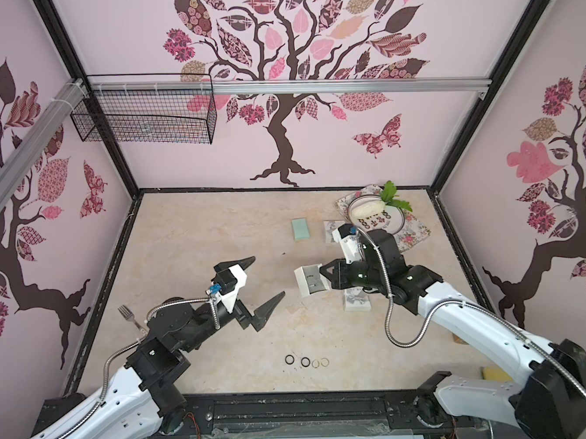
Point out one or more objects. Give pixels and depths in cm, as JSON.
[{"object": "mint green box lid", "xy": [300, 231], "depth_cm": 107.4}, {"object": "black wire basket", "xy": [159, 108], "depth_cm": 96.9}, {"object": "black base rail", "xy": [370, 413], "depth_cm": 76.3}, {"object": "white toy radish", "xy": [387, 193], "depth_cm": 116.8}, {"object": "black corner frame post", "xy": [487, 101], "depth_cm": 96.7}]
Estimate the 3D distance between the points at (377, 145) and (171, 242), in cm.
80.9
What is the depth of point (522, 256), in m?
0.83
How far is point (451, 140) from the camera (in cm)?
113.0
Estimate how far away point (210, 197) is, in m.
1.22
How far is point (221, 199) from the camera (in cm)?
121.1
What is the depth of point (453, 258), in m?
1.04
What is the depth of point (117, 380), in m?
0.51
